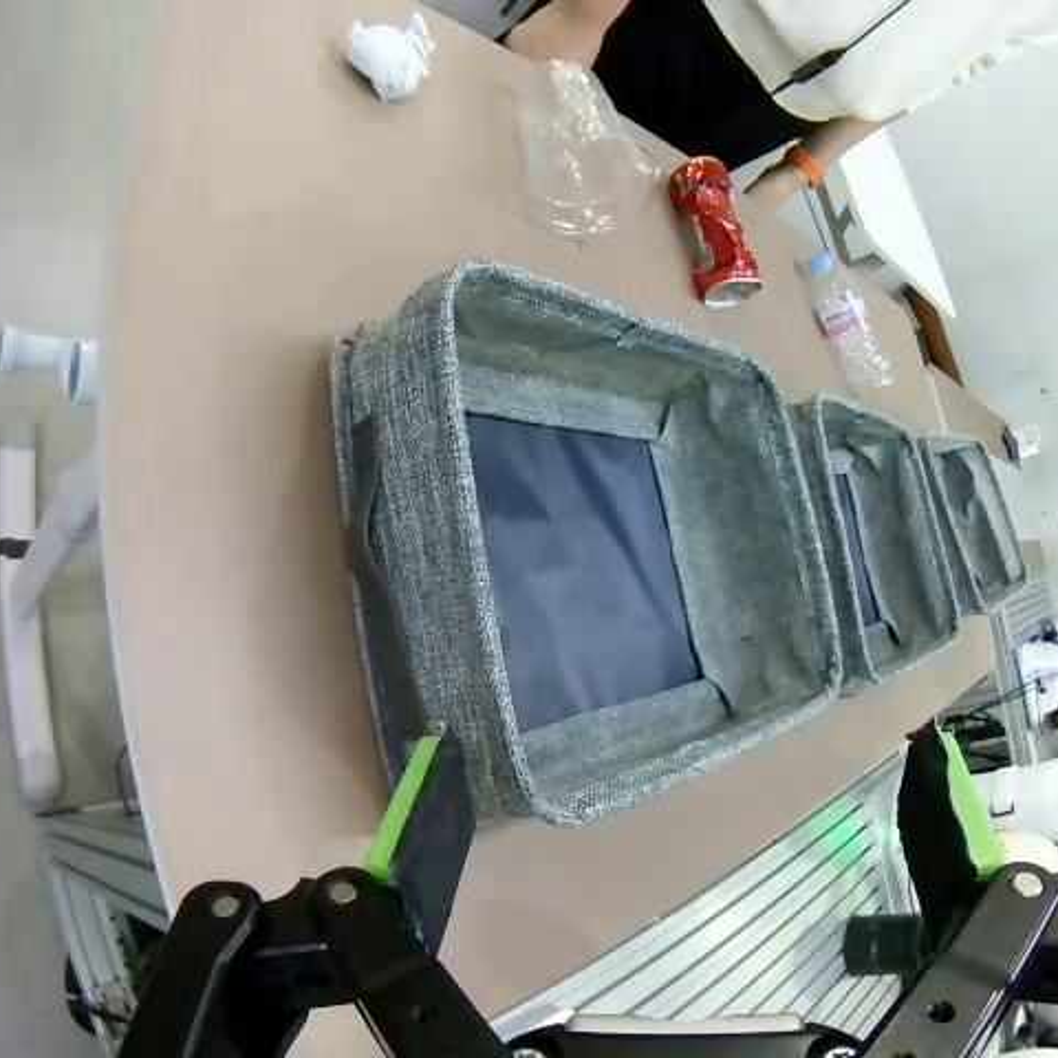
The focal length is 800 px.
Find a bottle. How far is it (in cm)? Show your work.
Location: (843, 314)
Endpoints: (818, 254), (872, 389)
Span in the image = √((872 - 818)² + (389 - 254)²) = 145 px
Real span ≈ 16.8 cm
Depth = focal length · real span / span in the image = 800 · 16.8 / 145 = 92.7 cm
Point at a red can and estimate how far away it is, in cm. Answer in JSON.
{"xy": [702, 186], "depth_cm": 63.4}
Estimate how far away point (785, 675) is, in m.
0.501
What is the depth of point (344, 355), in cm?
32.7
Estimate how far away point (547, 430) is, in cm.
44.2
